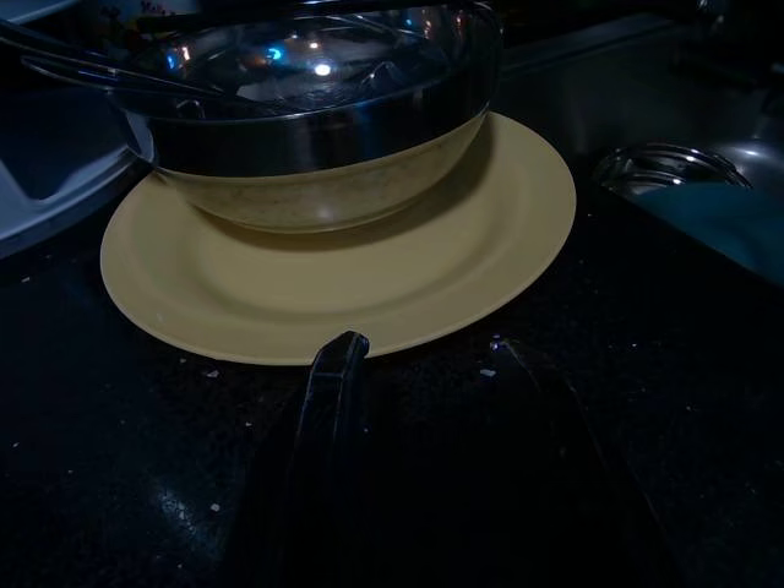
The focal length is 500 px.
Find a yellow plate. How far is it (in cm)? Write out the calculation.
Position in the image: (224, 290)
Edges: (109, 293), (573, 209)
Size in the image = sqrt((573 - 109)^2 + (293 - 209)^2) = 472 px
Physical size: about 19.2 cm
Distance from the camera = focal length * physical size / size in the image = 500 * 19.2 / 472 = 20.3 cm
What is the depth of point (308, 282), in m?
0.207
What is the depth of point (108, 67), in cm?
20.5
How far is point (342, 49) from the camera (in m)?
0.260
